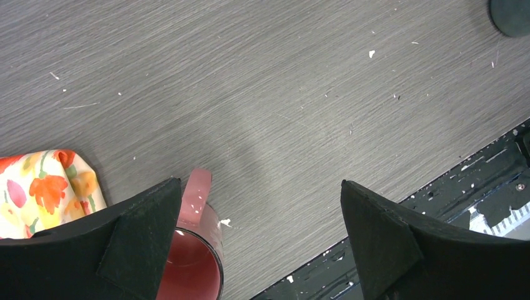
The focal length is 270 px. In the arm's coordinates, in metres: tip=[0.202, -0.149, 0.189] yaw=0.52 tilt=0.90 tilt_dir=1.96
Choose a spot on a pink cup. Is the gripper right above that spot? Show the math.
Pink cup: at (194, 275)
Spot straight below the gripper: (237, 168)
Offset right in the picture ≈ -0.049 m
Offset up in the picture ≈ -0.111 m
Picture right, in the arm's axes = (cos(yaw), sin(yaw)) = (cos(0.52), sin(0.52)) = (0.868, 0.497)
Picture up, in the arm's axes = (-sin(yaw), cos(yaw)) = (-0.497, 0.868)
Move = offset right · picture right + offset up · picture up = -0.049 · (0.868, 0.497) + (-0.111) · (-0.497, 0.868) = (0.013, -0.121) m
New position = tip + move = (0.202, -0.149) + (0.013, -0.121) = (0.215, -0.270) m
Length of the move = √(0.013² + (-0.121)²) = 0.122 m
Lined up (within 0.02 m)? 0.122 ≥ 0.02, so no
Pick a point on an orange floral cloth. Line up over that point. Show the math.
Orange floral cloth: at (50, 194)
Spot straight below the gripper: (237, 168)
Offset right in the picture ≈ -0.174 m
Offset up in the picture ≈ -0.020 m
Picture right, in the arm's axes = (cos(yaw), sin(yaw)) = (cos(0.52), sin(0.52)) = (0.868, 0.497)
Picture up, in the arm's axes = (-sin(yaw), cos(yaw)) = (-0.497, 0.868)
Move = offset right · picture right + offset up · picture up = -0.174 · (0.868, 0.497) + (-0.020) · (-0.497, 0.868) = (-0.141, -0.104) m
New position = tip + move = (0.202, -0.149) + (-0.141, -0.104) = (0.061, -0.253) m
Length of the move = √((-0.141)² + (-0.104)²) = 0.175 m
Lined up before the move (within 0.02 m)? 0.175 ≥ 0.02, so no
